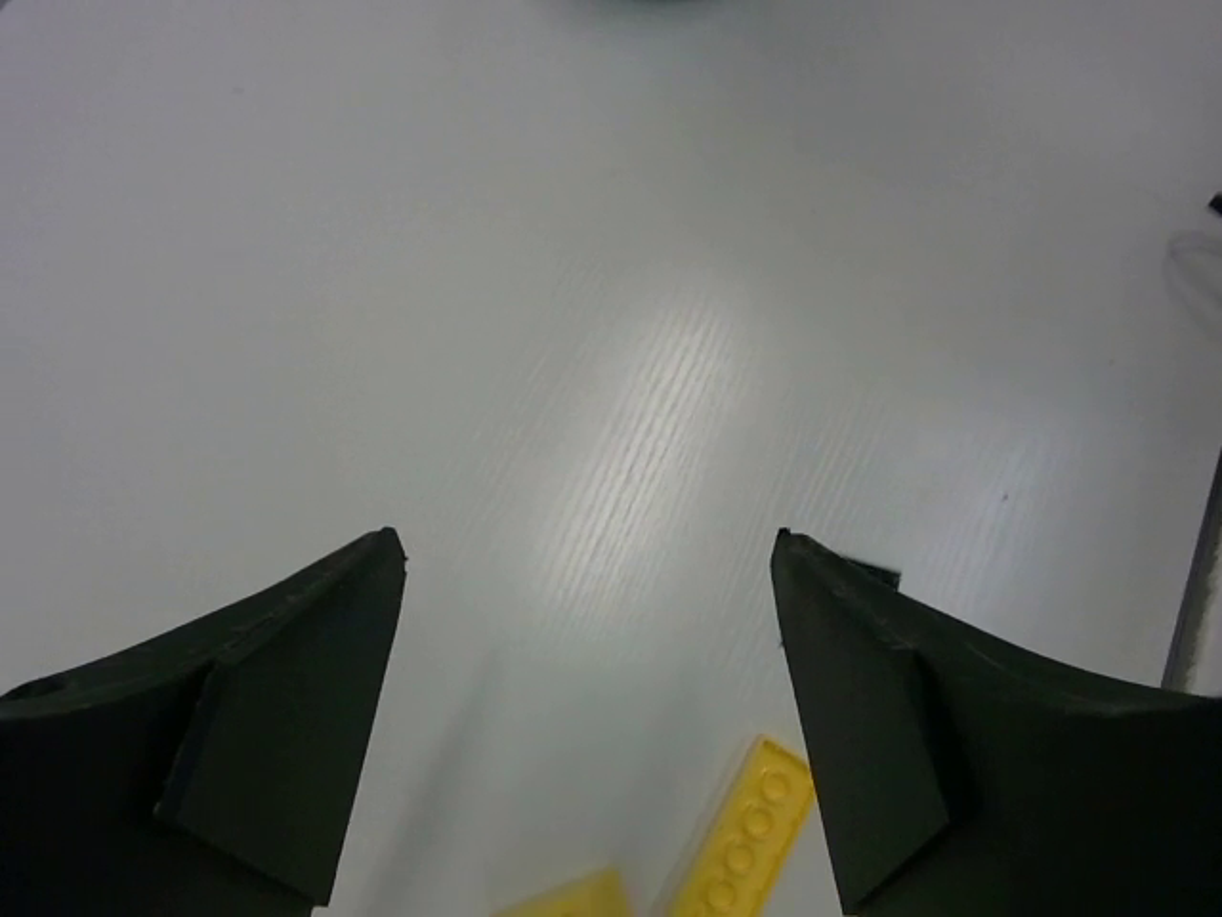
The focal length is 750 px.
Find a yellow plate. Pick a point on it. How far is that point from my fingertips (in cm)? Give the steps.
Where the fingertips would meet: at (584, 552), depth ≈ 14.9 cm
Yellow plate: at (758, 837), depth ≈ 30.6 cm
Ahead = object depth − fingertip depth = 30.6 − 14.9 = 15.7 cm
Right of the fingertips ≈ 6.5 cm
Down from the fingertips ≈ 13.7 cm
Straight-line distance = √(ahead² + right² + down²) = √(15.7² + 6.5² + 13.7²) = 21.8 cm
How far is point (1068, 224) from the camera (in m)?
0.405
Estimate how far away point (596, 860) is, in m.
0.314
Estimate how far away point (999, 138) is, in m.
0.418
